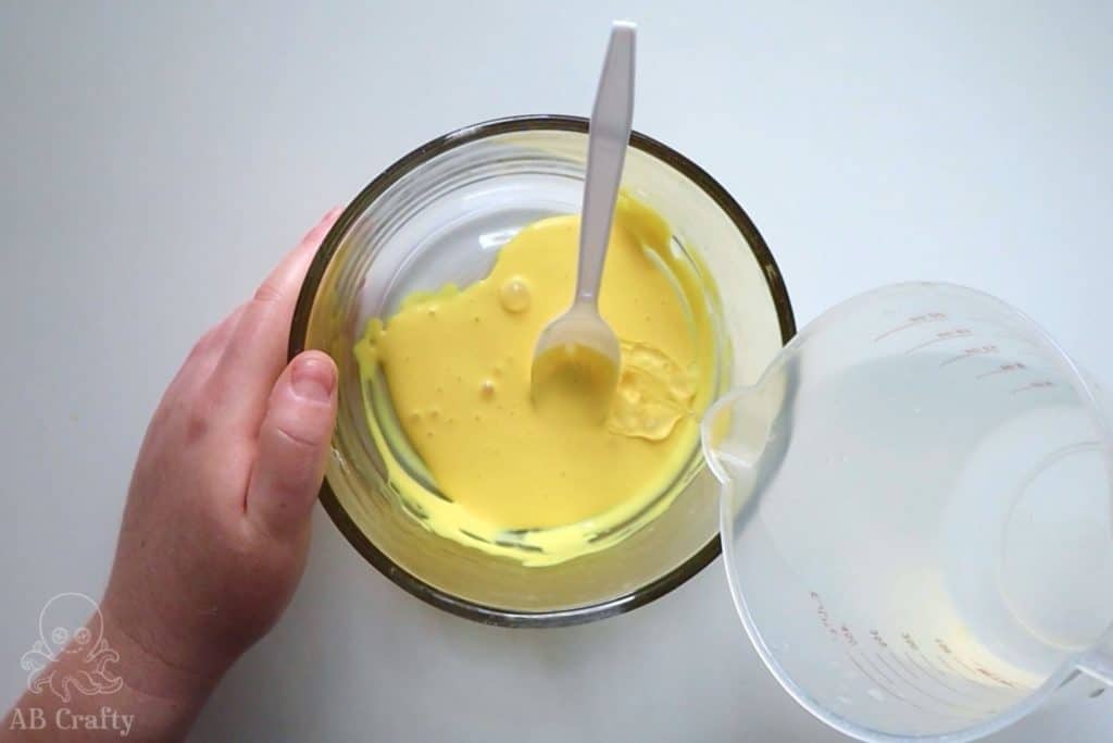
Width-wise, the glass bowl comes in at 16.9 cm.
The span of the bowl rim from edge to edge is 17.1 cm.
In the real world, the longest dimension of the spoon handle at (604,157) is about 8.6 cm.
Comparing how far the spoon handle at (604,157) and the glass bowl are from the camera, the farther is the glass bowl.
